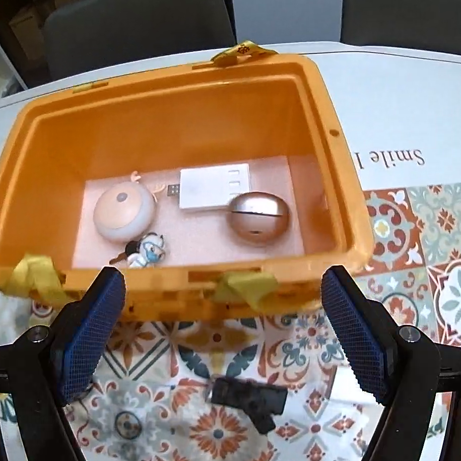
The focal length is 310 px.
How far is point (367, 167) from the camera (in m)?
0.354
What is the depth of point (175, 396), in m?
0.251
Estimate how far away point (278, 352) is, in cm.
26.3
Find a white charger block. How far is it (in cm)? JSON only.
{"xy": [208, 187], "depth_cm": 32.8}
